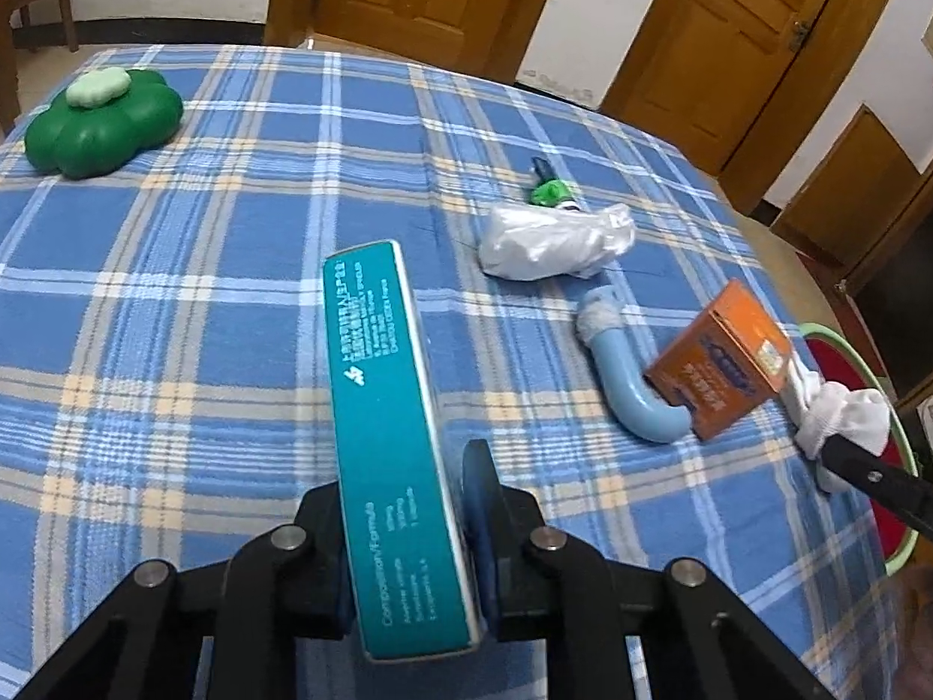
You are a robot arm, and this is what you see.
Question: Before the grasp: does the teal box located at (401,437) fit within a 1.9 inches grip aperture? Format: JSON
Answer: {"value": true}

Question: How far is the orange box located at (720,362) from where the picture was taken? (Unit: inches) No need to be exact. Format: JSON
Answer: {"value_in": 6}

